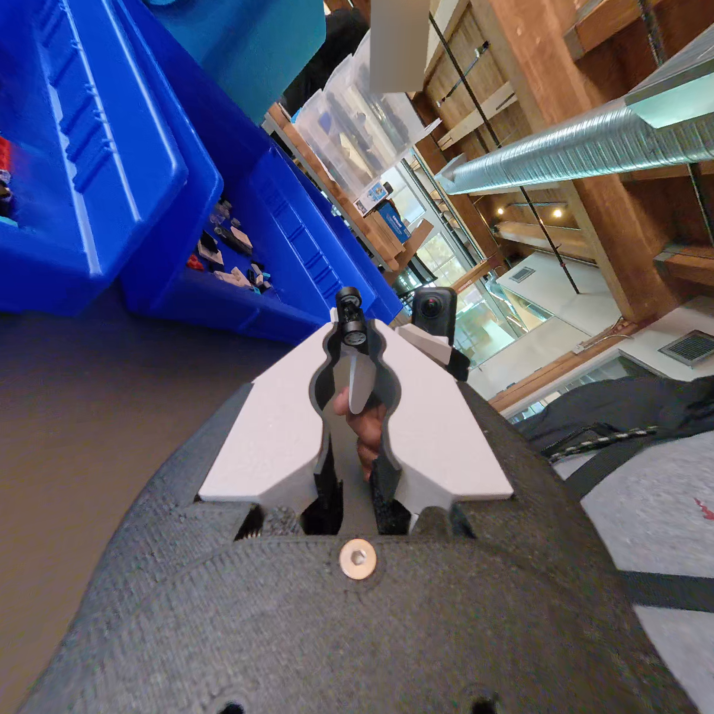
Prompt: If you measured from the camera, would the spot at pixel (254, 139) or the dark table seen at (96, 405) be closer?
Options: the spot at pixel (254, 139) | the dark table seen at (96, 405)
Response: the dark table seen at (96, 405)

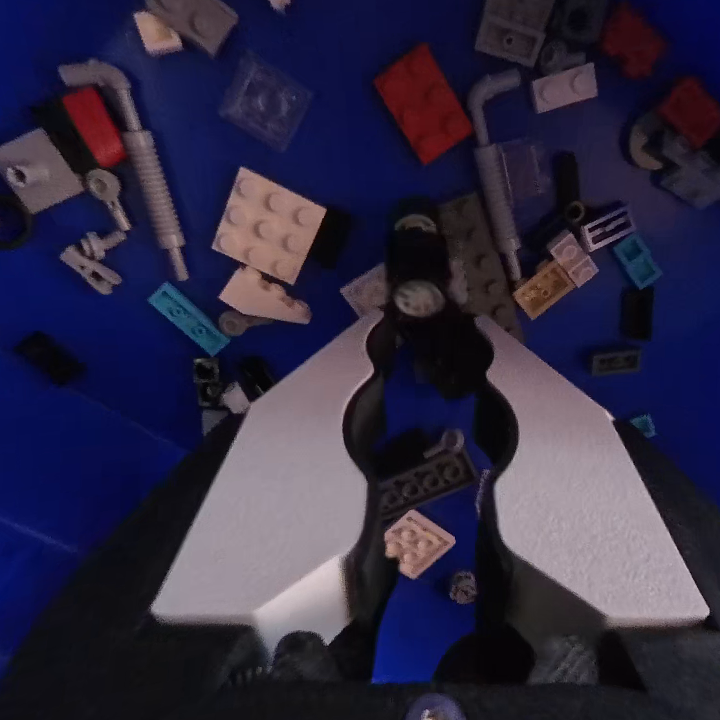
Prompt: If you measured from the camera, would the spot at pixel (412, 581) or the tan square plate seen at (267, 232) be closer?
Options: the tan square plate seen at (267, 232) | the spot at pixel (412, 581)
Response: the tan square plate seen at (267, 232)

